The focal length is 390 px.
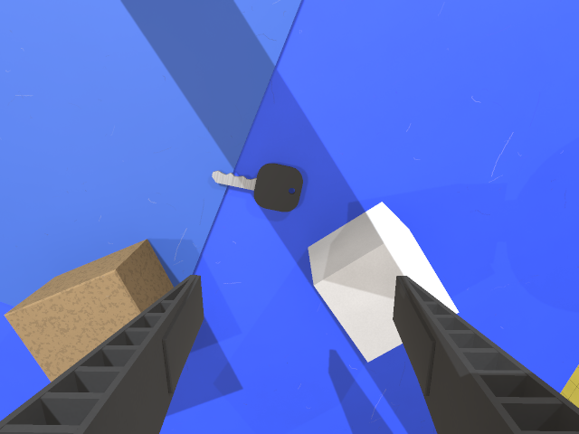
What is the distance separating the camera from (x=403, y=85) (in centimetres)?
21.7

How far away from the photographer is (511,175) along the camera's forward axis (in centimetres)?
23.2

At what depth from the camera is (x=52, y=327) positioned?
202 mm

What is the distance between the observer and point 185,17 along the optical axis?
0.674 ft

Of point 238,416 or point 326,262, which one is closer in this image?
point 326,262

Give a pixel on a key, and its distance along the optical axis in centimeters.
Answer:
[269,185], 22.8 centimeters

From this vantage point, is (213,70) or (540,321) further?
(540,321)

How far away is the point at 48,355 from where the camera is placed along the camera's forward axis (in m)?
0.21

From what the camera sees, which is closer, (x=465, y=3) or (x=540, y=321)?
(x=465, y=3)

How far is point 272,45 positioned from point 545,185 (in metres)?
0.18

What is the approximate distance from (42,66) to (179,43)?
0.250ft

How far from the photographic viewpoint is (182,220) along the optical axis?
0.24 metres

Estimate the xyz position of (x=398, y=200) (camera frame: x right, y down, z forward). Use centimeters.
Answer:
(6.6, -1.0, 23.6)

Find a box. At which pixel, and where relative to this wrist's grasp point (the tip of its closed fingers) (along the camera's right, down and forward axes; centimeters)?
(88,306), offset (-10.6, 1.6, 5.7)

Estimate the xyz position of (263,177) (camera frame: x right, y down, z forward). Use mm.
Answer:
(-15, -23, 226)

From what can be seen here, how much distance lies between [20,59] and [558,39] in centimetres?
29.3

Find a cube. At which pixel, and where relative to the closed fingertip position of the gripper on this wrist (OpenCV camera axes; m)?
(369, 277), offset (0.036, 0.000, 0.050)

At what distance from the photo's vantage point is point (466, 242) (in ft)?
0.80

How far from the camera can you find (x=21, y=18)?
0.20m

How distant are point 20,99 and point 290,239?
0.17m
